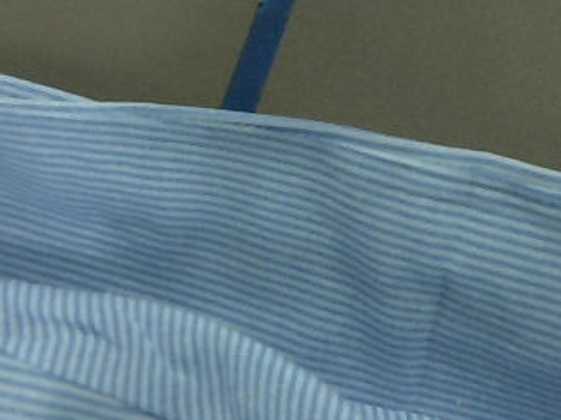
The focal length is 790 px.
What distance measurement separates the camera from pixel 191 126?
19.3 centimetres

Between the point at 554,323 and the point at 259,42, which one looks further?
the point at 259,42

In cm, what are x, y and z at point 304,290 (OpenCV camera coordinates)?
(0.6, 1.9, 19.6)

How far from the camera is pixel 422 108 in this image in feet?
0.690

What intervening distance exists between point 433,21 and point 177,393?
0.383 feet

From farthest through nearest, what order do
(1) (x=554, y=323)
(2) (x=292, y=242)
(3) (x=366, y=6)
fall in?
(3) (x=366, y=6), (2) (x=292, y=242), (1) (x=554, y=323)

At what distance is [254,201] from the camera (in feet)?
0.640

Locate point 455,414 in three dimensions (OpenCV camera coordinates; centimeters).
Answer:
(4.1, 4.8, 18.8)

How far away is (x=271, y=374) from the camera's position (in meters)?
0.181

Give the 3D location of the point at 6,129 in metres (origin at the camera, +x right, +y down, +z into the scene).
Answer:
(-0.065, -0.020, 0.200)

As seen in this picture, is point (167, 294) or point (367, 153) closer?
point (367, 153)

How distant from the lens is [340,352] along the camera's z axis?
0.195m

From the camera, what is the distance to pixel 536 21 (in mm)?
208

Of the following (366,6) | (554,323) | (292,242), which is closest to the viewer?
(554,323)

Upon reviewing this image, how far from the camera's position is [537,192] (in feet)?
0.569

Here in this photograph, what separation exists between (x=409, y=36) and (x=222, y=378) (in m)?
0.103

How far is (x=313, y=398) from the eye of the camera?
0.178m

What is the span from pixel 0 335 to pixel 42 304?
0.034 feet

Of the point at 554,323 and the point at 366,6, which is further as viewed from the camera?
the point at 366,6

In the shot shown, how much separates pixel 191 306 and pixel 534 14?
12.0cm

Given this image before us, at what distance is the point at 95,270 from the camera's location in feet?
0.694

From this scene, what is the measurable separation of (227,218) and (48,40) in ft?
0.286

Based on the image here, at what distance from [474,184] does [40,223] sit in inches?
4.34
